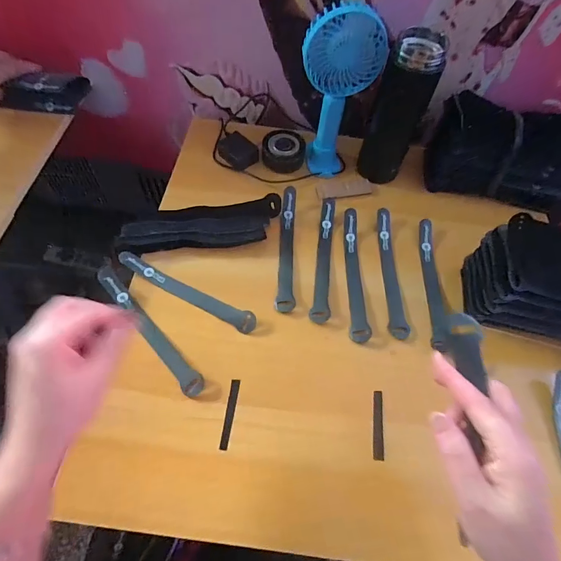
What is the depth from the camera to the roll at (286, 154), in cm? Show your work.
Edges: (261, 151), (305, 151)
Actual span parallel to the image plane ~ 7.4 cm
Span in the image = 305 - 261 = 44 px
Focal length ~ 350 px
Depth = focal length * actual span / span in the image = 350 * 7.4 / 44 = 58.9 cm
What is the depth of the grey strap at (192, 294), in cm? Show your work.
Edges: (118, 258), (256, 327)
Actual span parallel to the image plane ~ 19.8 cm
Span in the image = sqrt((256 - 118)**2 + (327 - 258)**2) = 154 px
Depth = focal length * actual span / span in the image = 350 * 19.8 / 154 = 45.0 cm
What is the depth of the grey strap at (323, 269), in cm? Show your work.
Edges: (333, 199), (318, 324)
Actual span parallel to the image plane ~ 17.5 cm
Span in the image = sqrt((333 - 318)**2 + (324 - 199)**2) = 126 px
Depth = focal length * actual span / span in the image = 350 * 17.5 / 126 = 48.6 cm
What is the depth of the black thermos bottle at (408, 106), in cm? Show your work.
Edges: (429, 28), (370, 182)
Actual span parallel to the image plane ~ 23.6 cm
Span in the image = sqrt((429 - 370)**2 + (182 - 28)**2) = 165 px
Depth = focal length * actual span / span in the image = 350 * 23.6 / 165 = 50.1 cm
